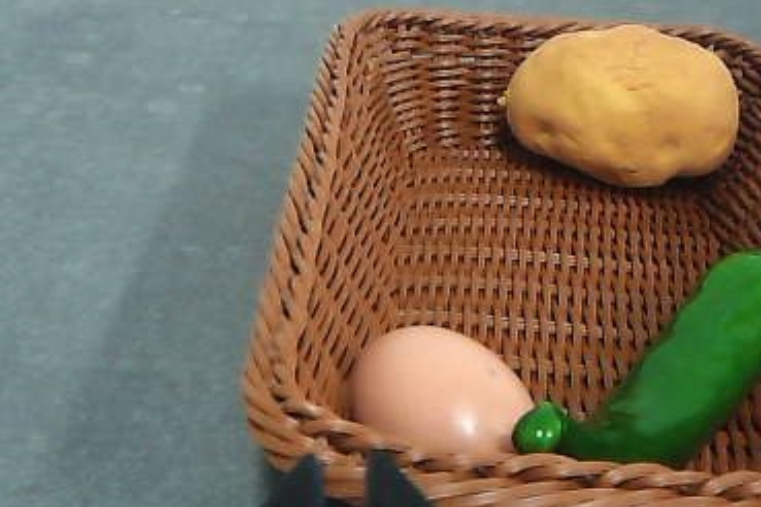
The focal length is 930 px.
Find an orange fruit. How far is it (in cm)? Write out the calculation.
Location: (623, 104)
Endpoints: (518, 67), (736, 143)
Span in pixels = sqrt((736 - 518)^2 + (143 - 67)^2) = 231 px
True span ≈ 9.3 cm
Distance from the camera = focal length * true span / span in pixels = 930 * 9.3 / 231 = 37.4 cm
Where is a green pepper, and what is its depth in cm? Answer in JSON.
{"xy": [691, 363], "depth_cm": 26.9}
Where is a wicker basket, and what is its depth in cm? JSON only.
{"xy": [351, 174], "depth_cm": 33.1}
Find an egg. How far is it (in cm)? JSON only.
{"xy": [438, 390], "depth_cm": 24.0}
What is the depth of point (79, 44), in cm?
54.7
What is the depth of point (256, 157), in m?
0.44
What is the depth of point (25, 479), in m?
0.27
